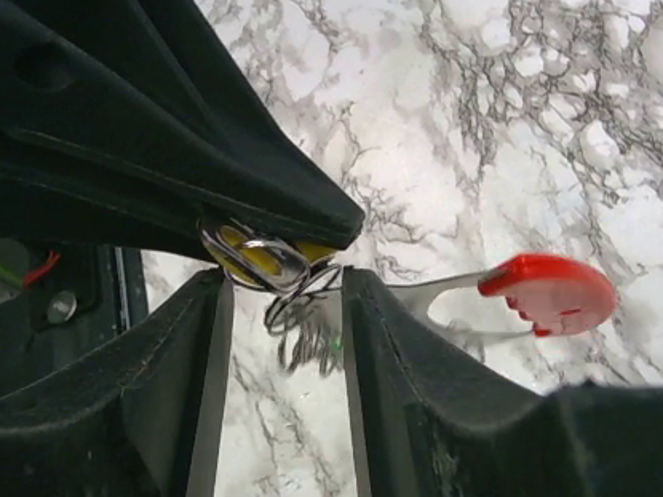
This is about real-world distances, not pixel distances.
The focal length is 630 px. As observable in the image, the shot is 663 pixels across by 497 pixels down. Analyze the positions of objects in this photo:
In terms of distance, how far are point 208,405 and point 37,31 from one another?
0.070m

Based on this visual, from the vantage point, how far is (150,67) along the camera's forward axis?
0.131 m

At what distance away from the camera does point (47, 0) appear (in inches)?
4.60

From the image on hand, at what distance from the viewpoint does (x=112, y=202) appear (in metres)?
0.118

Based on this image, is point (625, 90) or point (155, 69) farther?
point (625, 90)

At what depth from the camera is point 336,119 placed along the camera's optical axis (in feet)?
1.737

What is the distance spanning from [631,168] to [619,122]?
3.8 cm

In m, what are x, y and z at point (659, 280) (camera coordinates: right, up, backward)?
(0.200, -0.019, -0.389)

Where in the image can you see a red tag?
(545, 290)

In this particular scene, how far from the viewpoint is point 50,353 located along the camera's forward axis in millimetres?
533

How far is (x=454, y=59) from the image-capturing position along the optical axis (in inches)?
20.10

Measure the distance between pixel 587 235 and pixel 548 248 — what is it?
2.5 cm

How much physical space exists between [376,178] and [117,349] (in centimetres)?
40.9

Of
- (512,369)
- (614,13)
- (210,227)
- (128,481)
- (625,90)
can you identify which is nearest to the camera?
(128,481)

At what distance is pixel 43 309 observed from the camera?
1.814ft

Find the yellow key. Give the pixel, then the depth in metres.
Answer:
(240, 248), 0.127 metres

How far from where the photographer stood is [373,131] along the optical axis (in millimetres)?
511

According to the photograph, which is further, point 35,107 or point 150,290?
point 150,290

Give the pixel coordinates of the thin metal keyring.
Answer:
[289, 264]

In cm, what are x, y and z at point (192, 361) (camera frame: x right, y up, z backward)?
(-2.2, -1.8, -10.0)
